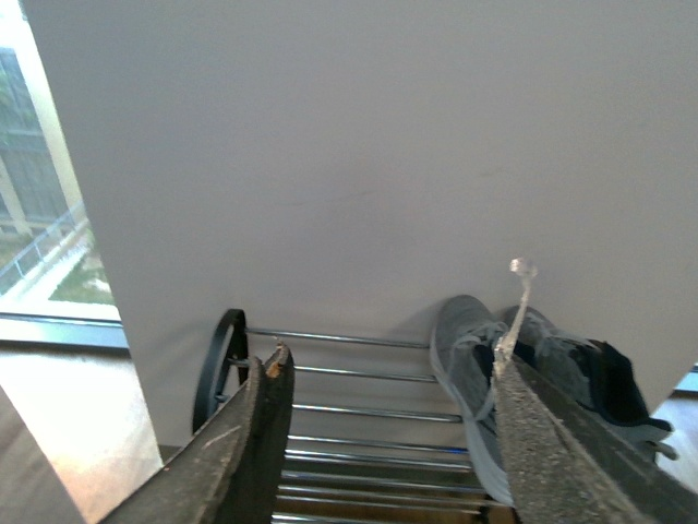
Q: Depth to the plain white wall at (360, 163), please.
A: 19.5 inches
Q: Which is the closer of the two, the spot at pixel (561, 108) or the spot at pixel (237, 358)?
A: the spot at pixel (561, 108)
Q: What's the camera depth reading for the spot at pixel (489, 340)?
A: 19.2 inches
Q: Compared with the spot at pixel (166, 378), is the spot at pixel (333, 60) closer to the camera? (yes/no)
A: yes
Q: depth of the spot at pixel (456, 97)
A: 17.8 inches
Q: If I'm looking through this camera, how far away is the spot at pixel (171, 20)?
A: 16.1 inches
